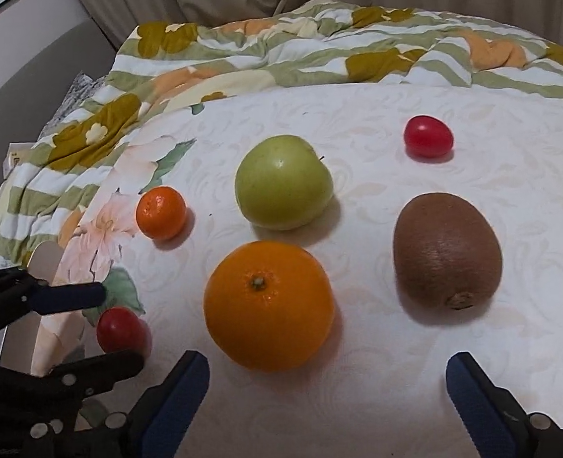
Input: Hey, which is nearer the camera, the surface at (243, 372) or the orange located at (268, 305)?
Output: the orange located at (268, 305)
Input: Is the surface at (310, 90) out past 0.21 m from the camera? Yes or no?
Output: yes
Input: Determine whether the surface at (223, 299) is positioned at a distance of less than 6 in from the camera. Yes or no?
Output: yes
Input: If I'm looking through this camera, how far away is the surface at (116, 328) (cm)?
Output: approx. 15.5 cm
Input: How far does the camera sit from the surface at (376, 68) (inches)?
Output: approx. 23.2 in
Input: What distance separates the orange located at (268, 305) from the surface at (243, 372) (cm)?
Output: approx. 5.6 cm
